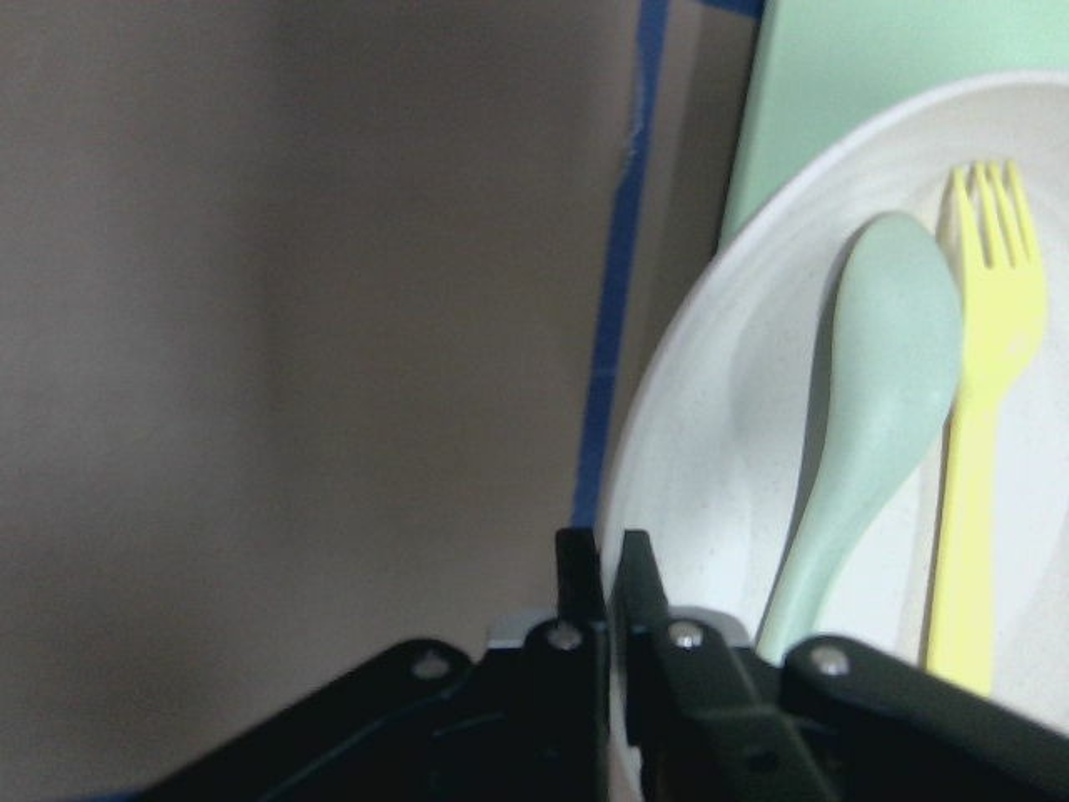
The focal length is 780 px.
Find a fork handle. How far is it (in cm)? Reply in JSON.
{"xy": [959, 655], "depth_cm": 18.9}
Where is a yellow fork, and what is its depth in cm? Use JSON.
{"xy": [999, 266], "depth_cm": 16.7}
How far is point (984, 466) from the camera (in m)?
0.182
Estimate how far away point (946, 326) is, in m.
0.162
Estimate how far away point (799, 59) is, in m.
0.248
